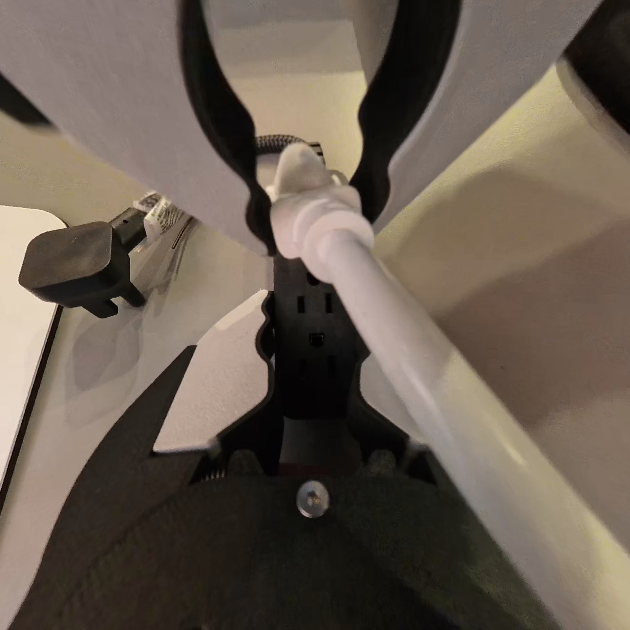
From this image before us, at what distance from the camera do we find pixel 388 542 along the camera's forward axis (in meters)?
0.044

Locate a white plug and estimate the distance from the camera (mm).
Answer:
(306, 183), 68 mm

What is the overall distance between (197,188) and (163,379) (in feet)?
0.185

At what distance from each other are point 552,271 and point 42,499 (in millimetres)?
290

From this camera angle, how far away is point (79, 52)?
27 millimetres

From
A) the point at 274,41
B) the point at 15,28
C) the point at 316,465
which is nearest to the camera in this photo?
the point at 15,28

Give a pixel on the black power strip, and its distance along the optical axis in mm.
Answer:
[313,361], 111 mm

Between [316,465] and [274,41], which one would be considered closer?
[316,465]

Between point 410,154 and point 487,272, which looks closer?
point 410,154

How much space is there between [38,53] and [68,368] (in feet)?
0.548

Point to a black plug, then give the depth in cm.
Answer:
[75,266], 10.4 cm

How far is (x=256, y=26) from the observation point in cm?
17.9

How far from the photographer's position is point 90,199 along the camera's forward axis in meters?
0.161

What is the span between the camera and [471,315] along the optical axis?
0.463 feet

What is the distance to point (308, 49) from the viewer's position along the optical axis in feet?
0.573

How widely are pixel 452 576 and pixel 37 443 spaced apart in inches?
7.62

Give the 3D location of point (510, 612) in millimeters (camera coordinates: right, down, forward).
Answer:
(28, 42, 37)

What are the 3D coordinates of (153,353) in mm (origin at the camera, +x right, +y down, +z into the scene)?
(-88, 21, 144)

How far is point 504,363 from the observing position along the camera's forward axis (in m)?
0.136

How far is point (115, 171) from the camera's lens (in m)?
0.164
